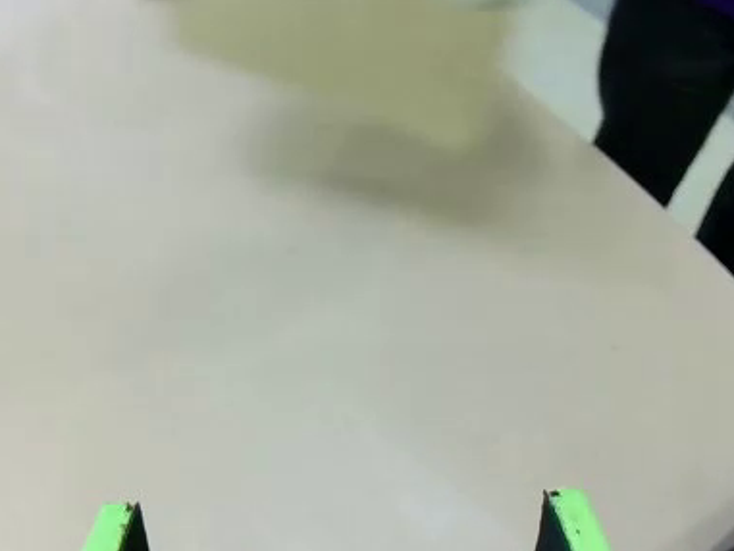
(1) Depth comparison between the spot at 164,440 and the spot at 108,10: which is farther?
(a) the spot at 164,440 (b) the spot at 108,10
Solution: b
(2) Work out how far the spot at 603,332 is from the spot at 108,10.
(a) 82 cm (b) 20 cm (c) 32 cm (d) 51 cm
Solution: d
(3) Give me the depth of the spot at 33,85.
(a) 110 cm (b) 221 cm (c) 55 cm
Solution: c
(4) Tell me the distance between the camera and the spot at 284,314.
(a) 9 cm (b) 19 cm (c) 85 cm (d) 40 cm
Solution: d
(5) So how far away from us is the spot at 603,332 in this picture?
(a) 13 cm (b) 38 cm (c) 8 cm (d) 23 cm
Solution: b
(6) How far are the spot at 131,291 and the spot at 33,85 from each other?
(a) 38 cm (b) 26 cm (c) 55 cm
Solution: b
(7) Find the distance between the spot at 704,301 and the spot at 284,314.
(a) 25 cm (b) 44 cm
Solution: a
